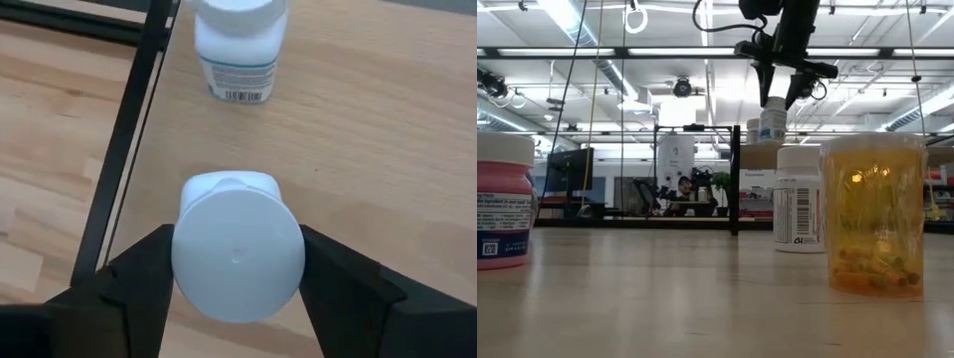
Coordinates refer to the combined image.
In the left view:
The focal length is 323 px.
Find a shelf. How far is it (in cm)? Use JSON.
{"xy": [388, 118], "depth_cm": 18.0}
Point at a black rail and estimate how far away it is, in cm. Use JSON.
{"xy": [124, 129], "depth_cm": 16.6}
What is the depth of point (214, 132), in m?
0.192
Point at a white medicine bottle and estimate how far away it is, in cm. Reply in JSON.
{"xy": [236, 252], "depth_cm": 9.5}
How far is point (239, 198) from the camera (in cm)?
9.4
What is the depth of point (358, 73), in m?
0.184
